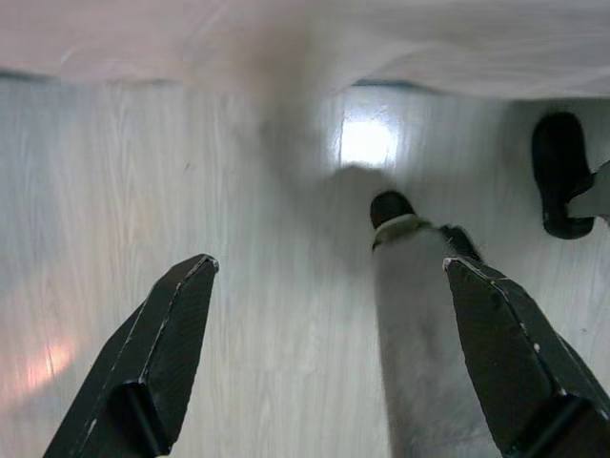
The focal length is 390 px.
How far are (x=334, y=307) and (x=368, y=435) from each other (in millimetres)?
266

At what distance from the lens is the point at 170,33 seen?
0.260 metres

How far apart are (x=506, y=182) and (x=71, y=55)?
1.850 feet

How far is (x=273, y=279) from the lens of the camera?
64.8cm

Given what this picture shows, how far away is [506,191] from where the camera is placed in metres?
0.586

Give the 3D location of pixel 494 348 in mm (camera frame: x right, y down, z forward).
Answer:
(40, 26, 84)

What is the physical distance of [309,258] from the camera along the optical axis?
0.633m

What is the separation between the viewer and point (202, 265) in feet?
0.323

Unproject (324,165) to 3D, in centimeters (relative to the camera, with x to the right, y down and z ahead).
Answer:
(2.5, -9.4, 59.8)

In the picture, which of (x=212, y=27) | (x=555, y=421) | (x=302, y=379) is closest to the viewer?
(x=555, y=421)

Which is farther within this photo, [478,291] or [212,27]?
[212,27]

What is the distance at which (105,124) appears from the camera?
0.618 metres

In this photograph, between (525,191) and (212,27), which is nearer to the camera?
(212,27)

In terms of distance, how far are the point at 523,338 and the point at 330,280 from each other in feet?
1.868

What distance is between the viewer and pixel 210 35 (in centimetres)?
25.8

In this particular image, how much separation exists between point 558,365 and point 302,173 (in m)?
0.548

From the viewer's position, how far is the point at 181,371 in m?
0.081

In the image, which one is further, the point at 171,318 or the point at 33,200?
the point at 33,200

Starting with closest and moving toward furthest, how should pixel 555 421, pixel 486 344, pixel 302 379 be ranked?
pixel 555 421
pixel 486 344
pixel 302 379

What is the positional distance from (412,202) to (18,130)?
0.649m

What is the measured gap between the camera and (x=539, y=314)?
0.078 meters

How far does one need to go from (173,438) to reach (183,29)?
9.77 inches

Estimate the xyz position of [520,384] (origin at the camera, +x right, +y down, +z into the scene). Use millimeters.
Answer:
(41, 30, 74)
